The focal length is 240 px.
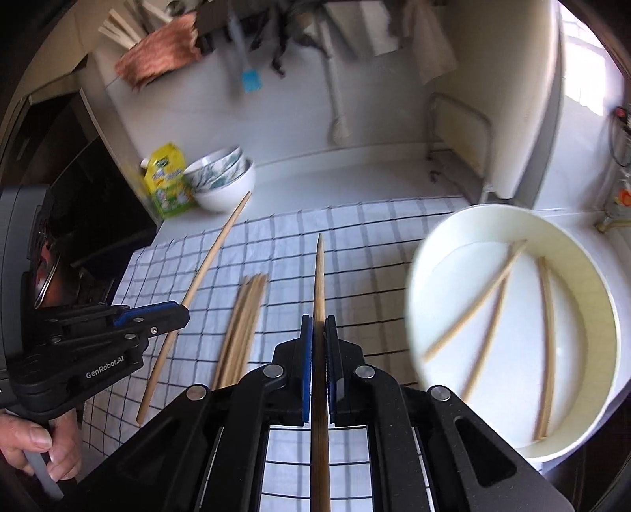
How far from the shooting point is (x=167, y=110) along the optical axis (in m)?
0.36

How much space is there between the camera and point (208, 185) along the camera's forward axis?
385 mm

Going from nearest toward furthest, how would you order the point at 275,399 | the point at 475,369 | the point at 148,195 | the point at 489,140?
1. the point at 275,399
2. the point at 475,369
3. the point at 489,140
4. the point at 148,195

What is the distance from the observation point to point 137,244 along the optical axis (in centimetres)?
50.3

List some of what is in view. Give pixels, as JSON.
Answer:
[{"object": "white round basin", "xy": [592, 299]}]

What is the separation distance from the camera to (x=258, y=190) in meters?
0.51

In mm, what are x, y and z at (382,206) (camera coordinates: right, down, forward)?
(99, -93, 347)

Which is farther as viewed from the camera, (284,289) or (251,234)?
(251,234)

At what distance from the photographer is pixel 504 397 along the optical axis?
15.7 cm

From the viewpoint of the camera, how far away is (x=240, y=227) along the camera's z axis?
1.307 feet

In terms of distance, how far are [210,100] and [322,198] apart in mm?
316

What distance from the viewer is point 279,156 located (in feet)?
1.60

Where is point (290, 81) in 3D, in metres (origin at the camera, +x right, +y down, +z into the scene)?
(-0.049, -0.354, 0.356)

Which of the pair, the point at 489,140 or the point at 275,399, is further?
the point at 489,140

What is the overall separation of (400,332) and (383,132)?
40.7cm

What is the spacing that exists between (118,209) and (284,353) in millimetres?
640

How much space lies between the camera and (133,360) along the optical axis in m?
0.10

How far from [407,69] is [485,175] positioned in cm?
26.0
